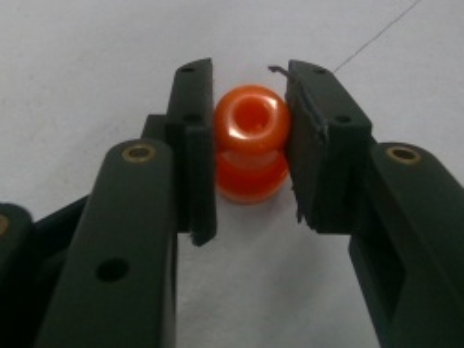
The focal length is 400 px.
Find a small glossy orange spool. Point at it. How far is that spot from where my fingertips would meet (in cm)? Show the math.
Where the fingertips would meet: pixel (239, 116), depth ~ 10.8 cm
Small glossy orange spool: pixel (252, 113), depth ~ 10.6 cm
Forward = object depth - fingertip depth = 10.6 - 10.8 = -0.2 cm
Right of the fingertips ~ 0.3 cm
Down from the fingertips ~ -0.1 cm
Straight-line distance = sqrt(forward**2 + right**2 + down**2) = sqrt((-0.2)**2 + 0.3**2 + (-0.1)**2) = 0.4 cm
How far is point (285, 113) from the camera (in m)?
0.105
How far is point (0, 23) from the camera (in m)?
0.150
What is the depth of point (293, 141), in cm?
10.3
